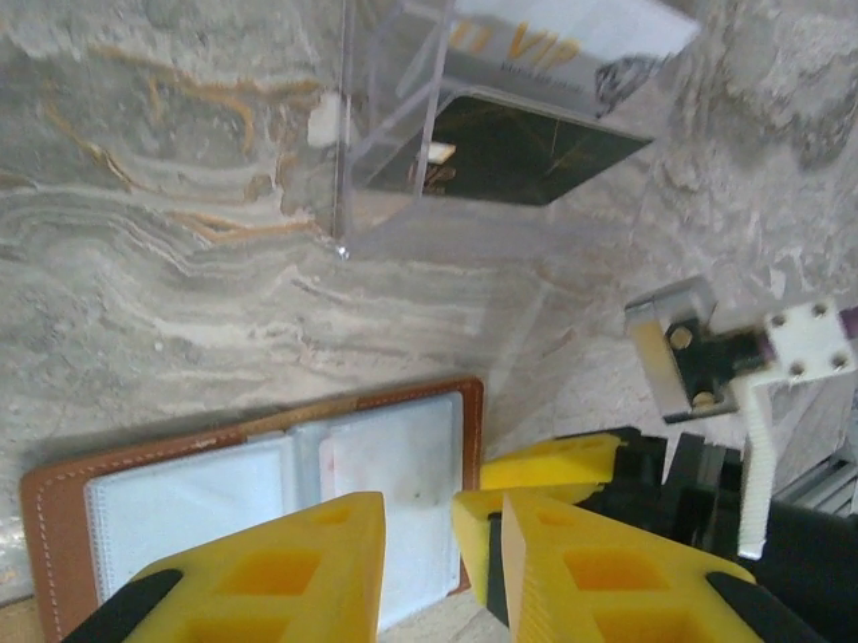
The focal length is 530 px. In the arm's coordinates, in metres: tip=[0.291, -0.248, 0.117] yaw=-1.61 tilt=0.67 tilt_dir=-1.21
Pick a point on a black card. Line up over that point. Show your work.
Black card: at (511, 154)
Going straight down, the gripper lands at: (259, 378)
Error right in the picture ≈ 0.076 m
Error up in the picture ≈ 0.073 m
Picture right, in the arm's axes = (cos(yaw), sin(yaw)) = (cos(-1.61), sin(-1.61)) = (-0.039, -0.999)
Picture up, in the arm's axes = (-sin(yaw), cos(yaw)) = (0.999, -0.039)
Move = error right × picture right + error up × picture up = 0.076 × (-0.039, -0.999) + 0.073 × (0.999, -0.039) = (0.070, -0.079) m
Goal = tip + move = (0.291, -0.248) + (0.070, -0.079) = (0.361, -0.327) m
Length of the move = √(0.070² + (-0.079)²) = 0.106 m
Already lined up (within 0.02 m)? 0.106 ≥ 0.02, so no
